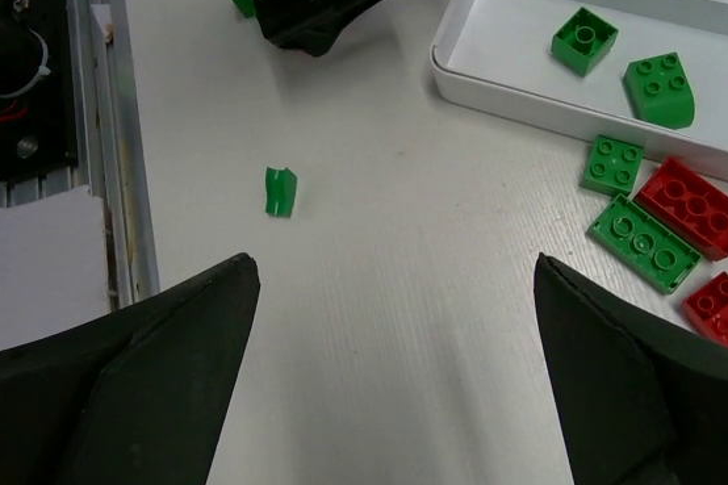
Input: If the frame stays fixed, which way must the picture move to put the green lego at [624, 229] in the centre, left or right?
Output: left
Input: To set a cup down right next to the green lego at [624, 229], which side of the image should it go on, left or right?
Output: right
